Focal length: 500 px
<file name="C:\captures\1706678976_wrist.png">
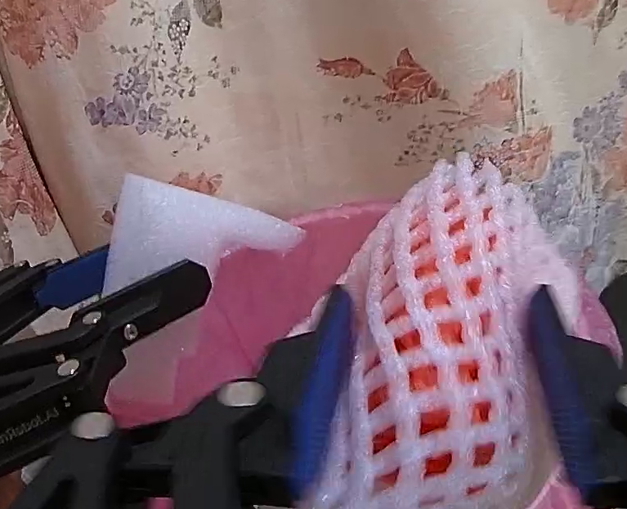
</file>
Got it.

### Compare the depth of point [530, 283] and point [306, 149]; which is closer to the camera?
point [530, 283]

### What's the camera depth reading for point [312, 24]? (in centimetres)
33.7

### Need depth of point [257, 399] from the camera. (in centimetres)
8.7

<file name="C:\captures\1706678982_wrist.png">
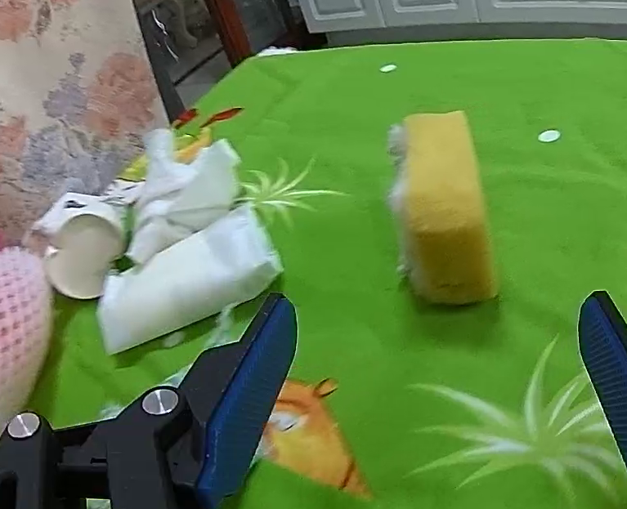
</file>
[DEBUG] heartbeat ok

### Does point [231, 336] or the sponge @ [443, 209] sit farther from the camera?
point [231, 336]

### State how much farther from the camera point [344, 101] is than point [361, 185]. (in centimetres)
6.8

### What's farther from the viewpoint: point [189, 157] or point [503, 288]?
point [189, 157]

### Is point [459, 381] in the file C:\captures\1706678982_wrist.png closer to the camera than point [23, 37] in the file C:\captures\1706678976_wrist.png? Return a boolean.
True

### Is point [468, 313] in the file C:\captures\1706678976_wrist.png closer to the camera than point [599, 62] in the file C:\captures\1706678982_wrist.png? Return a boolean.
True

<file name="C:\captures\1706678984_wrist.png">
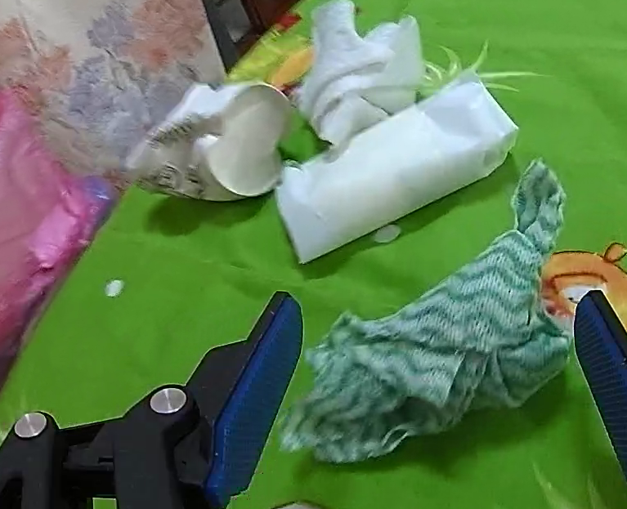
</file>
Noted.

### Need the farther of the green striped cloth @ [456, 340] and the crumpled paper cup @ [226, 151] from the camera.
crumpled paper cup

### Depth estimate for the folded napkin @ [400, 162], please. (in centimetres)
17.9

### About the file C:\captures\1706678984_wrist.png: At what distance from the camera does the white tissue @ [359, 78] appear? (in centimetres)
19.8

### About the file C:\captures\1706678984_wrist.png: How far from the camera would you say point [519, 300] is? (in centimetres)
11.6

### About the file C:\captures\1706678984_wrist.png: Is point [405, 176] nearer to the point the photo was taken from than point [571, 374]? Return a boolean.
False

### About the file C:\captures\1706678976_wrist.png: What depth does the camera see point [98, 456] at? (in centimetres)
7.5

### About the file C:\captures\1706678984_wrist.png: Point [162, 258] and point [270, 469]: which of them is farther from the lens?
point [162, 258]

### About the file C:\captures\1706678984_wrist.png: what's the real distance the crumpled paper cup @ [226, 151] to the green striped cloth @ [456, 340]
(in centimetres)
13.7

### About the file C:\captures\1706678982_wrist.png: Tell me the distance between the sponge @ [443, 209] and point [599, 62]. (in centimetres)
19.0

